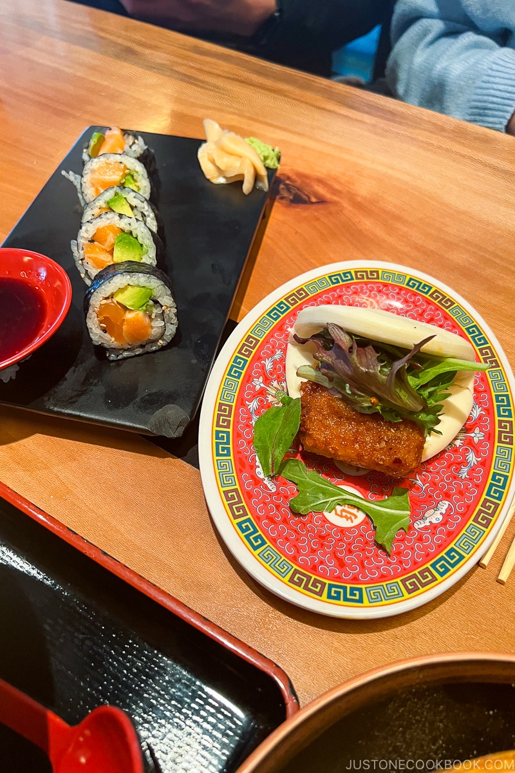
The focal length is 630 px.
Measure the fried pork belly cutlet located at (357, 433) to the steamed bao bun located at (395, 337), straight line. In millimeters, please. 51 mm
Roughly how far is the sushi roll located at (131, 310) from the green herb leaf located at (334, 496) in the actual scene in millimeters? 156 mm
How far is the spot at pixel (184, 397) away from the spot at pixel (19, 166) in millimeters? 267 mm
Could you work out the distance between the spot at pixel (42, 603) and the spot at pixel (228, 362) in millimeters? 155 mm
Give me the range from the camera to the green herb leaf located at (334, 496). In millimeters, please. 312 mm
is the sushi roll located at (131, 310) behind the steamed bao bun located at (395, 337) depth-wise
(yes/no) yes
